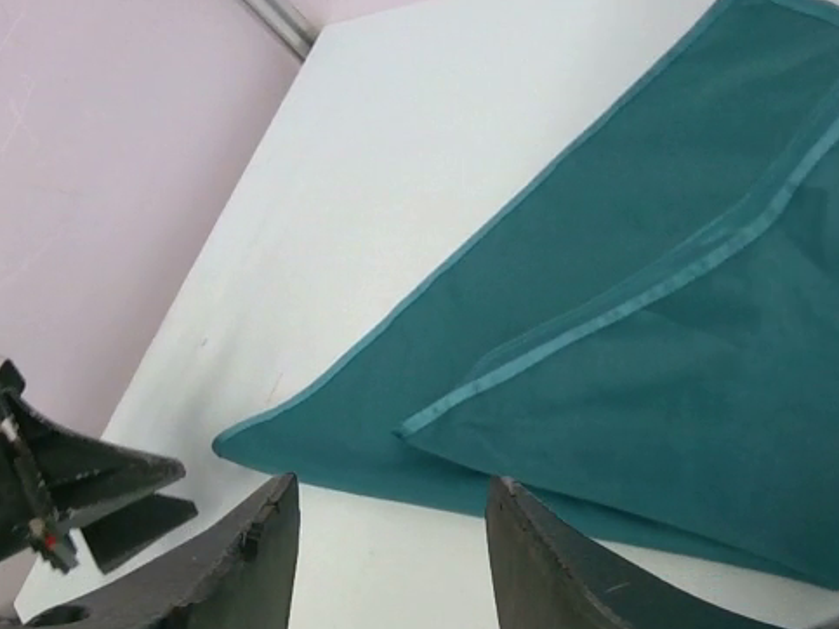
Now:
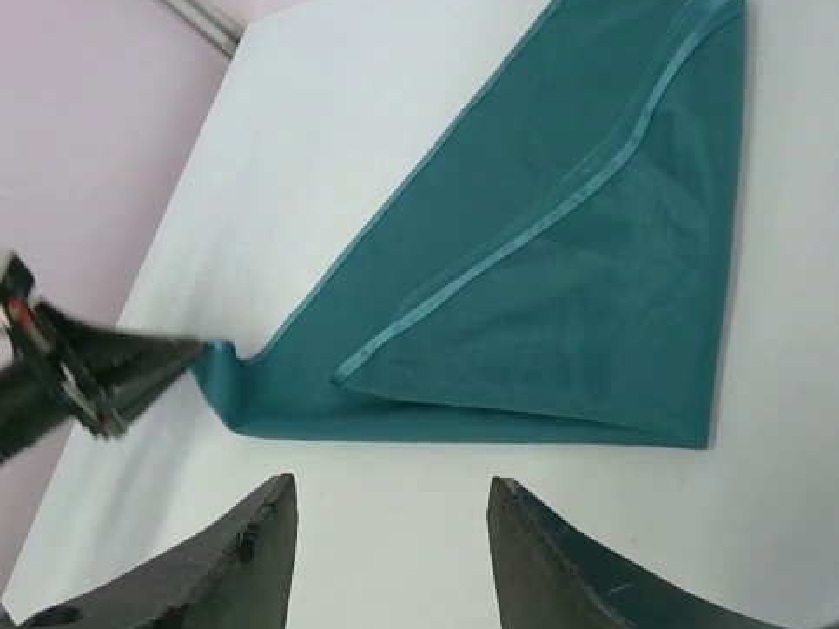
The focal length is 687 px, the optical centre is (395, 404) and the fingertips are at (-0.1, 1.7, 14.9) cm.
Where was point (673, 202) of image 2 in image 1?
[816, 294]
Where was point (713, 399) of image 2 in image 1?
out of view
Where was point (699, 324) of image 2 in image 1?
out of view
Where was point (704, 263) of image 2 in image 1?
out of view
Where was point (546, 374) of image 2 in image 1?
[648, 470]
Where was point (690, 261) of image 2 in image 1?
[835, 367]
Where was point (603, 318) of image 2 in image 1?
[722, 417]
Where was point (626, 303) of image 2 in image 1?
[751, 403]
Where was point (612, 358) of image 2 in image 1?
[731, 466]
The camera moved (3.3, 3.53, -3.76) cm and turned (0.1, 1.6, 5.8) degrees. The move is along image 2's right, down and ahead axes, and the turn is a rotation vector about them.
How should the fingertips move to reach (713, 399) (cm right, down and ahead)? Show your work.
Same point in image 1: out of view, so can't triangulate
Depth by eye ≈ 30.3 cm
Right of the camera ≈ 14.2 cm
Down from the camera ≈ -0.2 cm
Offset = (right, down, depth) - fingertips = (14.2, -0.2, 30.3) - (-0.1, 1.7, 14.9) = (14.3, -1.9, 15.4) cm
Between the fingers? no
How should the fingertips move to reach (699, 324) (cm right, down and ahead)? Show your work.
Same point in image 1: out of view, so can't triangulate
Depth by eye ≈ 31.1 cm
Right of the camera ≈ 13.9 cm
Down from the camera ≈ -3.7 cm
Offset = (right, down, depth) - fingertips = (13.9, -3.7, 31.1) - (-0.1, 1.7, 14.9) = (14.0, -5.4, 16.2) cm
Between the fingers? no
